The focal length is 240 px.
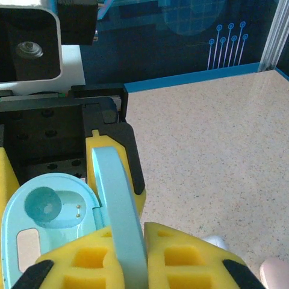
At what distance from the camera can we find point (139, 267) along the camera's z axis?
2.49 inches

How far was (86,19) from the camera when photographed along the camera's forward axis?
9.8cm

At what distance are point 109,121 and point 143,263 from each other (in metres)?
0.08

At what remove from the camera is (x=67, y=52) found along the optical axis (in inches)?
4.88

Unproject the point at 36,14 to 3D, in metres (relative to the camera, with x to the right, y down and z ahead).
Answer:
(-0.036, -0.044, 0.077)

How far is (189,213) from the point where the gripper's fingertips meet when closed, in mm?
374

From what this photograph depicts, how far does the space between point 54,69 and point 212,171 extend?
1.497ft

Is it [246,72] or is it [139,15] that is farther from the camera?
[246,72]

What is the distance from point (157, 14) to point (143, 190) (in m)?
0.68

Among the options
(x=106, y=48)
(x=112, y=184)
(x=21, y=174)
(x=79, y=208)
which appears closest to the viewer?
(x=112, y=184)

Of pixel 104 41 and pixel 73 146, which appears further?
pixel 104 41

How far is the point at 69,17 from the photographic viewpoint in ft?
0.31

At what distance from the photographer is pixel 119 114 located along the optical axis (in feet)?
0.51

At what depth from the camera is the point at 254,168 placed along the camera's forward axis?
51.0cm

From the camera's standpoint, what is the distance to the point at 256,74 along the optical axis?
0.77 m

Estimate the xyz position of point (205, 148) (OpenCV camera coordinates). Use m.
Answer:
(0.142, 0.009, 0.557)

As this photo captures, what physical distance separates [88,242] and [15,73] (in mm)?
78

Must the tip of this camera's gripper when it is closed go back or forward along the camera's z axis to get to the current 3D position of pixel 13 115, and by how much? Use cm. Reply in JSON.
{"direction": "forward", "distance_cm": 2.6}

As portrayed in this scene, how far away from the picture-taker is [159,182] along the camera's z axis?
0.50 meters

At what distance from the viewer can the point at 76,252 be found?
0.223ft

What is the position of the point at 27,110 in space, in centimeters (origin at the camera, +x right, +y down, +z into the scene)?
(-6.1, -1.7, 11.9)

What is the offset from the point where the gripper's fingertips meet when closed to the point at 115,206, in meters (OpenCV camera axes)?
(-0.005, -0.017, -0.024)

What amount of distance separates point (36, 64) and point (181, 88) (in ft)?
2.22

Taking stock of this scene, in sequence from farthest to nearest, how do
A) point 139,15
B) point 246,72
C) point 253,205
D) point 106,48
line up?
point 246,72 → point 106,48 → point 139,15 → point 253,205

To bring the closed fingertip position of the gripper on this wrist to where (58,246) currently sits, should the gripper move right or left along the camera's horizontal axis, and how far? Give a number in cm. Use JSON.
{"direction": "left", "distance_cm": 3.1}

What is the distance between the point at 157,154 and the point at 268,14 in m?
0.57

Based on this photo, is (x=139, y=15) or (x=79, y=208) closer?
(x=79, y=208)
